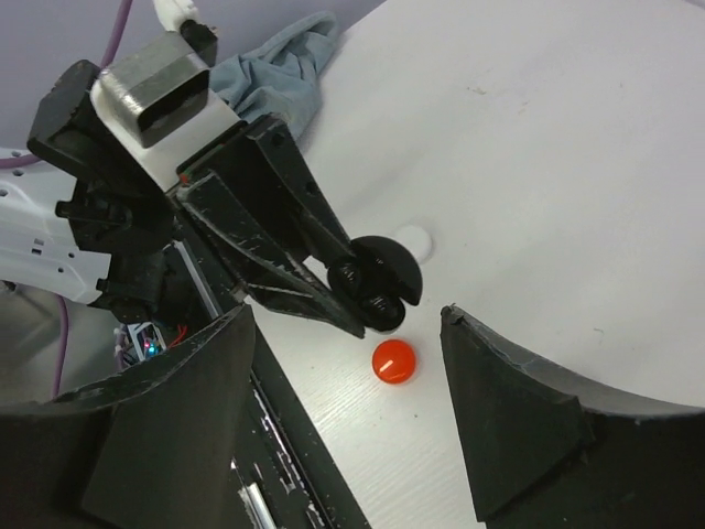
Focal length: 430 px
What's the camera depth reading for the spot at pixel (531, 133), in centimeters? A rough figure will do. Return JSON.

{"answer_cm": 54}

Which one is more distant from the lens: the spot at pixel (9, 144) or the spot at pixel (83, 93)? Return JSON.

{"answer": "spot at pixel (9, 144)"}

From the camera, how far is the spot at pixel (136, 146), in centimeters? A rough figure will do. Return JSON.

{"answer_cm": 21}

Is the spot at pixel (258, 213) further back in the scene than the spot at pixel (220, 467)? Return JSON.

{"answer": true}

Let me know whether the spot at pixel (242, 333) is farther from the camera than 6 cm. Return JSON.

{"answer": true}

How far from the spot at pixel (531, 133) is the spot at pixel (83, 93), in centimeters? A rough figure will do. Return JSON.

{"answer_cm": 49}

